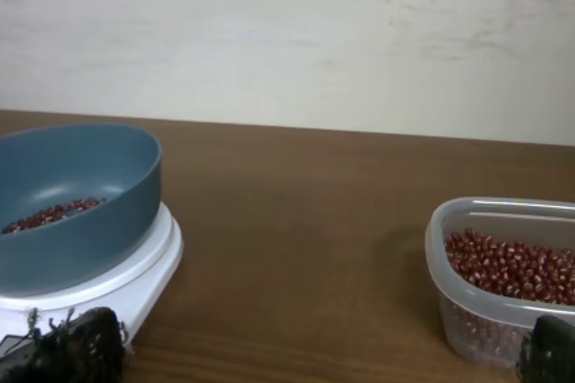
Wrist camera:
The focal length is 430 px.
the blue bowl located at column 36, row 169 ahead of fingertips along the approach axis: 26.0 centimetres.
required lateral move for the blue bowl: Left.
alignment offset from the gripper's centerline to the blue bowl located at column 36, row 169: 25.3 centimetres left; 7.4 centimetres down.
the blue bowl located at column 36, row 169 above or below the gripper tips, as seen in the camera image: Above.
